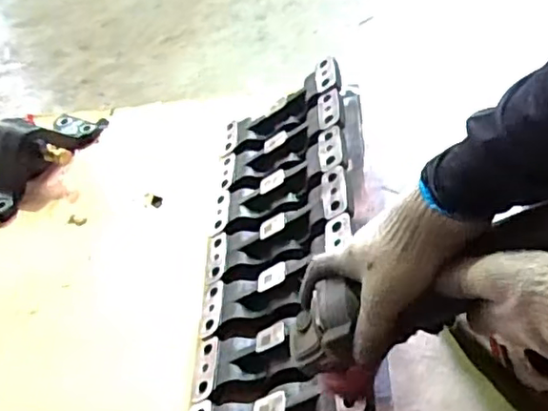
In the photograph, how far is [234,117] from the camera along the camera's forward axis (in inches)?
39.17

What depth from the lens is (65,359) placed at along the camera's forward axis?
77.6cm

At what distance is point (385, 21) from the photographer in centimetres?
139.3

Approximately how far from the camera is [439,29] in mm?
1398

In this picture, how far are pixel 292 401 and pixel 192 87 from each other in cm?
82.9

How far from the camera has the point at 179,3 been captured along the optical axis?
59.01 inches

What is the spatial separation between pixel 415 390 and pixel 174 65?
2.767ft

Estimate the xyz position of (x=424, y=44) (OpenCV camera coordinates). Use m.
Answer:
(0.344, -0.367, 1.376)

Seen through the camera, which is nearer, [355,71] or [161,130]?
[161,130]

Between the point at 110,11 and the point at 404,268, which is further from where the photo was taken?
the point at 110,11

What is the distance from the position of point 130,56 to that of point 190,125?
473mm

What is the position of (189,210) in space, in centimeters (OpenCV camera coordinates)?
(-11.9, 0.8, 89.9)

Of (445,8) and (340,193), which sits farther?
(445,8)

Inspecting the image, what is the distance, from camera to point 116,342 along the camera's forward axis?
78.2 cm

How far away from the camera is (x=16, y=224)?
0.929 meters

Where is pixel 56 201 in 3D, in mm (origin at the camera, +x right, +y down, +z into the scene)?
(-309, -4, 931)

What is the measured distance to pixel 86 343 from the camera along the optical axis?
2.576 feet

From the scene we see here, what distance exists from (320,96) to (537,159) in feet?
1.661

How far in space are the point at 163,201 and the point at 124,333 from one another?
0.213 m

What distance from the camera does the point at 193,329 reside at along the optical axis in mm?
776

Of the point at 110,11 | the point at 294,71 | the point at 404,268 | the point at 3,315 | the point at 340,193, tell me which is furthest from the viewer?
the point at 110,11

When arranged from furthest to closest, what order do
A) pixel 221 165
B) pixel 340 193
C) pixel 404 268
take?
pixel 221 165
pixel 340 193
pixel 404 268

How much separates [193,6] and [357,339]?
1197 millimetres
